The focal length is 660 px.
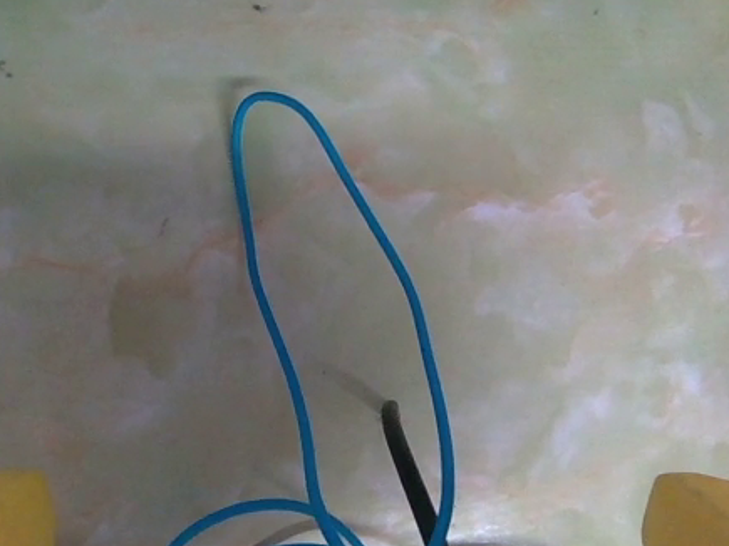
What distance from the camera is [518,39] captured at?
164 millimetres

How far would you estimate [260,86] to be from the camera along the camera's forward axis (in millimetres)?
140

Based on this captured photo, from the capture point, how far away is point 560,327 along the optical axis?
6.34 inches

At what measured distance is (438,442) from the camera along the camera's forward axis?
147mm

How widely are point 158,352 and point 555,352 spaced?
9.2cm

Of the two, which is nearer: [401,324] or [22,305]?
[22,305]

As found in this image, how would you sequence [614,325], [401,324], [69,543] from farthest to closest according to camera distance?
[614,325], [401,324], [69,543]

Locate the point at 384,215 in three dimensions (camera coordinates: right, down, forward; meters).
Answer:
(0.004, -0.013, 0.147)

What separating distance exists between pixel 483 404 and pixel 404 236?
4.2cm

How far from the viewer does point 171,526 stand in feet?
0.413

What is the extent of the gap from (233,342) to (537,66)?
10.2 cm

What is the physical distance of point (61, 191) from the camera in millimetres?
124

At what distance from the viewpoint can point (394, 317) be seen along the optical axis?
0.479 ft

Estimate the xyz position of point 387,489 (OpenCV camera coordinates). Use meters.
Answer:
(0.005, 0.046, 0.142)

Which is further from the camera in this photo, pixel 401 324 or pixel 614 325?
pixel 614 325

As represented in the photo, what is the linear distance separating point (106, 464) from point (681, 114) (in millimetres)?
167

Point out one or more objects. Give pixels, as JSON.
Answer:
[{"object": "blue cable", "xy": [279, 344]}]

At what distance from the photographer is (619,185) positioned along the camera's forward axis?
17.1 cm
